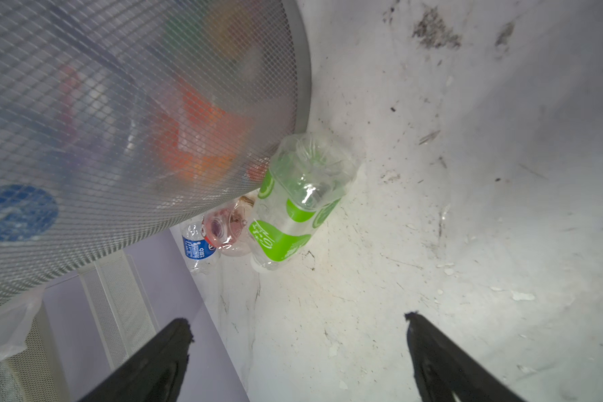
To sit at the horizontal centre of the frame, the blue label at (199, 250) should move right.
In distance from the camera, the blue label at (199, 250) compared with the green label at (298, 215) is farther.
In this photo, the way the blue label at (199, 250) must go, left or right, to reach the green label at (298, 215) is right.
